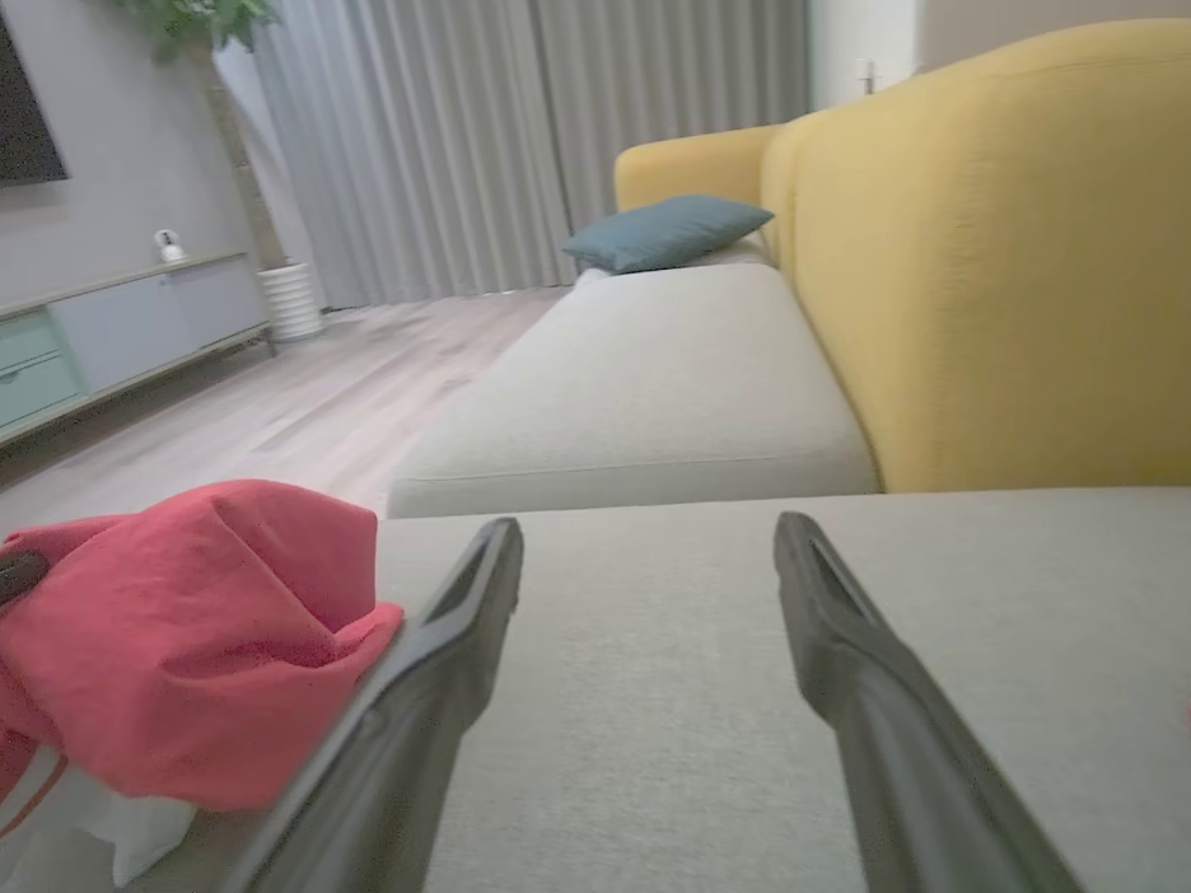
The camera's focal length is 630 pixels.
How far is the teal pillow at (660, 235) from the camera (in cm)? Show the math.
Actual span ~ 52.1 cm
Opposite edges: (579, 259), (758, 208)
Apparent span = sqrt((758 - 579)**2 + (259 - 208)**2) = 186 px
Distance = focal length * actual span / apparent span = 630 * 52.1 / 186 = 176.5 cm
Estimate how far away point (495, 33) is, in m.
3.267
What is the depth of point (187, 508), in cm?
23.3
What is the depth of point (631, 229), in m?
1.748
